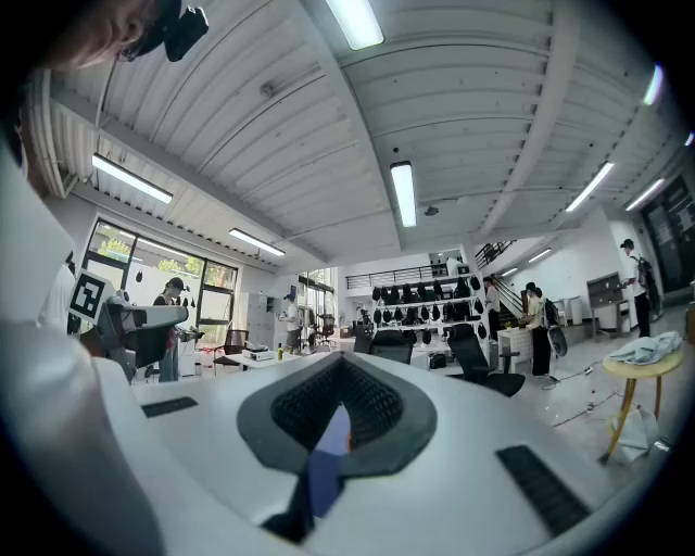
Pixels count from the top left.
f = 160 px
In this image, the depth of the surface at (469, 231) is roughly 3.13 meters.
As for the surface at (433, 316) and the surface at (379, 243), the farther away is the surface at (379, 243).
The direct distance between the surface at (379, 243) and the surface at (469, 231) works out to 2.10 meters.
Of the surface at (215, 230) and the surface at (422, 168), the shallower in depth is the surface at (422, 168).
